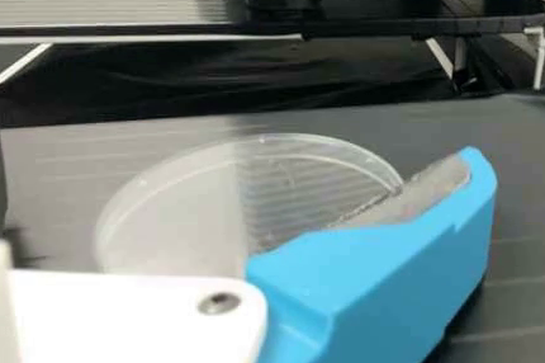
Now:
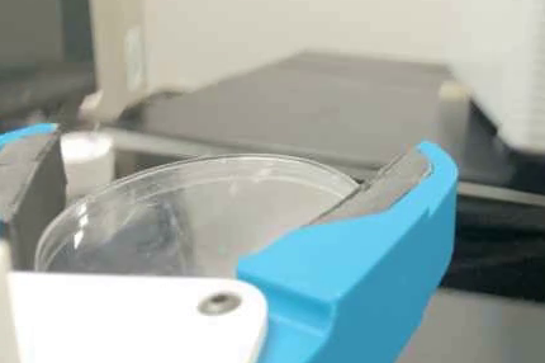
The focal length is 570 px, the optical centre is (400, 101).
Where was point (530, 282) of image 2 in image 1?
hidden
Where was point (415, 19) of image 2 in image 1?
out of view
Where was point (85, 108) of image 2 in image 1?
out of view
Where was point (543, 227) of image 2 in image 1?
[321, 83]
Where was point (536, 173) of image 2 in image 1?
[272, 14]
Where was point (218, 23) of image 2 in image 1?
out of view
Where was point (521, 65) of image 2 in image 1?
out of view
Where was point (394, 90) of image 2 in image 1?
out of view
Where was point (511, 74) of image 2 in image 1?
out of view
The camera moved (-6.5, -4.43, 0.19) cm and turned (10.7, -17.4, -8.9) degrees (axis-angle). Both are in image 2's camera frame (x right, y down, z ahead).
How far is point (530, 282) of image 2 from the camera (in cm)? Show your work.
In image 1: hidden, so can't triangulate
Estimated depth ≈ 61.2 cm
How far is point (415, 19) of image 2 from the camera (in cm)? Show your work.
In image 1: out of view, so can't triangulate
Estimated depth ≈ 114.9 cm
